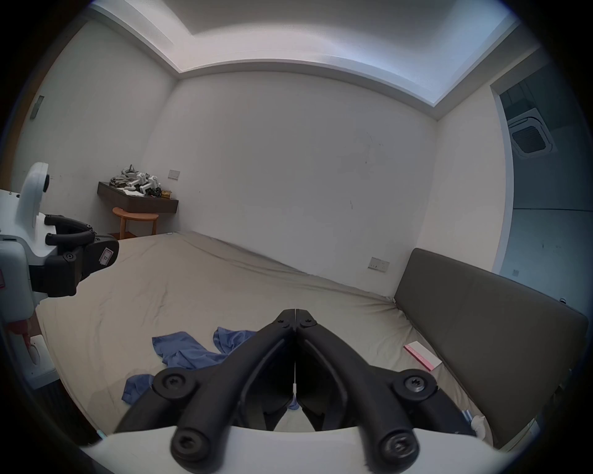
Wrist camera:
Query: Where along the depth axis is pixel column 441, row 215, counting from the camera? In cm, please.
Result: 106.0 centimetres
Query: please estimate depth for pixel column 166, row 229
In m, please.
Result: 1.597 metres
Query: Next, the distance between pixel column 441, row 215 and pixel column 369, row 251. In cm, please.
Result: 67.1 centimetres
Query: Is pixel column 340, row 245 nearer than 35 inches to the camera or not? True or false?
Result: False
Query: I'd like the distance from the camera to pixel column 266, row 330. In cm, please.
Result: 8.5 centimetres
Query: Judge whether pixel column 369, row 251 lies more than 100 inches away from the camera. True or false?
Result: False
